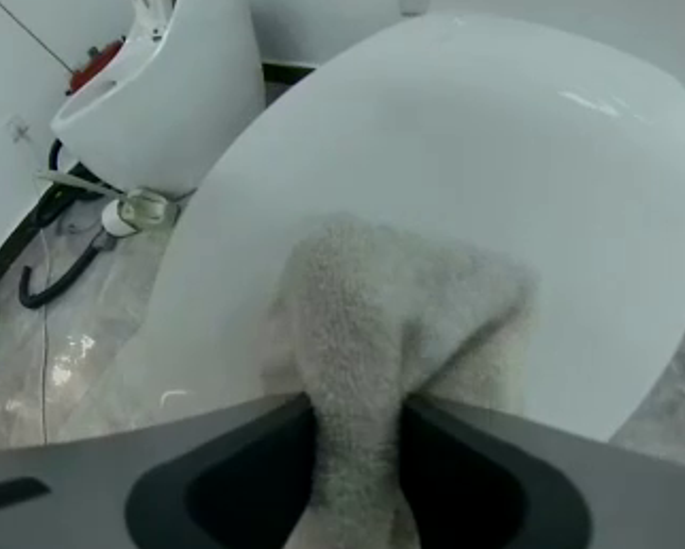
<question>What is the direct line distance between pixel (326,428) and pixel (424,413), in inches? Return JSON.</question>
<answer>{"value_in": 1.3}</answer>
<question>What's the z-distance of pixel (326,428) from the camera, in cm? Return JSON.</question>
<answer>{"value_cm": 10.4}</answer>
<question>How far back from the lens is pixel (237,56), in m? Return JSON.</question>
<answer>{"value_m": 0.748}</answer>
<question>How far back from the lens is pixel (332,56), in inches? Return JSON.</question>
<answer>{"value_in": 36.3}</answer>
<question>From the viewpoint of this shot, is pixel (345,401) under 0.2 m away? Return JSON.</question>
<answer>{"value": true}</answer>
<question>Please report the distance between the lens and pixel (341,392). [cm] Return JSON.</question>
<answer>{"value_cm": 10.3}</answer>
